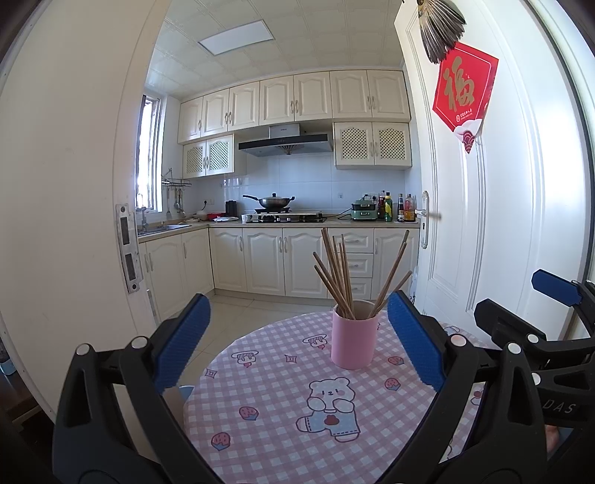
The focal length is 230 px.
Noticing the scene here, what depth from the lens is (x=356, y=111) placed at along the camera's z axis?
193.2 cm

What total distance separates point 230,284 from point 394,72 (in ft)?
9.14

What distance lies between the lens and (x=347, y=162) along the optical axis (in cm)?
212.2

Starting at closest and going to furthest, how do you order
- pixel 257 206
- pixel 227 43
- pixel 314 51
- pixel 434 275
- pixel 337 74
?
pixel 434 275, pixel 227 43, pixel 314 51, pixel 337 74, pixel 257 206

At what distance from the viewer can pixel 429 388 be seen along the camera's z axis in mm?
260

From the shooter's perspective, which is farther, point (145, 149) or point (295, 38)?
point (145, 149)

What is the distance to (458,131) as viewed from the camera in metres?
0.57

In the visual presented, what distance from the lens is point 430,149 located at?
31.78 inches

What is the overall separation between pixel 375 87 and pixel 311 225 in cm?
150.2

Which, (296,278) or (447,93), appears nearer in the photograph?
(447,93)

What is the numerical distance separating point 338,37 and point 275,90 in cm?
90.8

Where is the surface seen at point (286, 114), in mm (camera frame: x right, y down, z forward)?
(-131, -1140, 2082)

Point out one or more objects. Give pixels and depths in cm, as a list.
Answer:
- pink cup (353,339): 34.1 cm
- stove (286,218): 221.0 cm
- pink checked cloth (282,420): 23.8 cm
- white door (483,208): 50.1 cm

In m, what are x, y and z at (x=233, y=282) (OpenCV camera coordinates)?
(-0.687, 0.553, 2.285)

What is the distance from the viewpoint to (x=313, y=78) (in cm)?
197.0

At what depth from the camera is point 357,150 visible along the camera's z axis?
2085 mm

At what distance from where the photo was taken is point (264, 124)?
84.60 inches

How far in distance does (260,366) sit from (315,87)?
2333 millimetres
